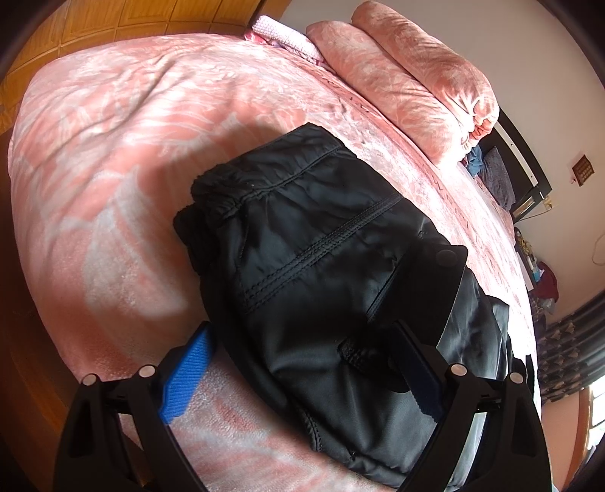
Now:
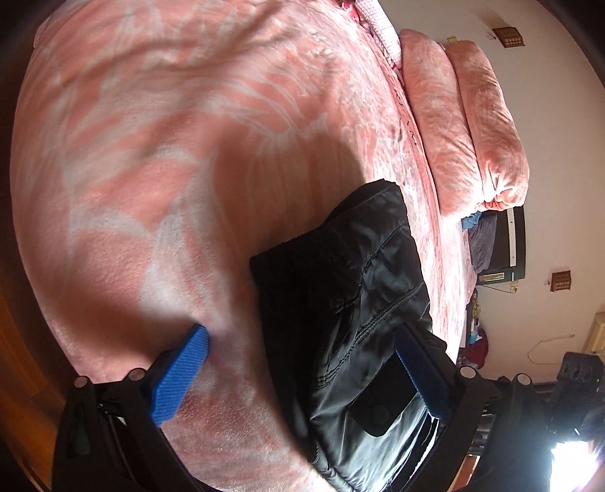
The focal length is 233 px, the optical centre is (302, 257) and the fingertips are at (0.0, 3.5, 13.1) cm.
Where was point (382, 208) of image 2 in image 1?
[298, 143]
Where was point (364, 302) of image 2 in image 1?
[295, 217]
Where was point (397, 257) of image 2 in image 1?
[339, 176]
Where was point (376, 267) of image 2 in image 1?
[307, 187]
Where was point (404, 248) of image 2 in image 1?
[347, 167]
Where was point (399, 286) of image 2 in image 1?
[357, 201]
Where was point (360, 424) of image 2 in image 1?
[376, 383]
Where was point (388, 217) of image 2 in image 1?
[306, 146]
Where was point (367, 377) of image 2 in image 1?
[355, 307]
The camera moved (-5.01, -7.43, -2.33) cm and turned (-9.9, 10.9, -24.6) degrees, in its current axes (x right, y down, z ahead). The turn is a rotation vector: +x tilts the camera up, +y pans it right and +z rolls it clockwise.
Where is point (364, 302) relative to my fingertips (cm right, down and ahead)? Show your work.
Match in image 1: (295, 217)
Lens distortion: small
Corrected for the turn = (295, 217) rotated by (9.9, -10.9, 24.6) degrees = (277, 165)
Shift in y = 165 - 302 = -137 px
Pixels from centre = 165 - 257 = -92 px
Depth = (focal length * move down - pixels from centre * move ahead) / shift = (233 * (-7.43) - (-92) * (-2.33)) / (-137) = (-1731.19 - 214.36) / (-137) = -1945.55 / (-137) = 14.2 cm
Right of the camera = (x - centre x) * depth / focal length = (364 - 302) * 14.2 / 233 = 3.8 cm
Down from the camera = (y - centre y) * depth / focal length = (302 - 257) * 14.2 / 233 = 2.7 cm
From the fingertips = (right, down, depth) - fingertips = (3.8, 2.7, 14.2) - (0.0, 3.5, 13.1) = (3.8, -0.8, 1.1) cm
Would the fingertips close on that exact spot? maybe
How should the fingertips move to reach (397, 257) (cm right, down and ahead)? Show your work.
Match in image 1: (339, 176)
Lens distortion: small
Corrected for the turn = (339, 176) rotated by (9.9, -10.9, 24.6) degrees = (337, 147)
Shift in y = 147 - 257 = -110 px
Pixels from centre = 147 - 257 = -110 px
Depth = (focal length * move down - pixels from centre * move ahead) / shift = (233 * (-7.43) - (-110) * (-2.33)) / (-110) = (-1731.19 - 256.3) / (-110) = -1987.49 / (-110) = 18.1 cm
Right of the camera: about 7.8 cm
Down from the camera: about 0.0 cm
From the fingertips = (right, down, depth) - fingertips = (7.8, 0.0, 18.1) - (0.0, 3.5, 13.1) = (7.8, -3.5, 5.0) cm
Would the fingertips close on that exact spot? no
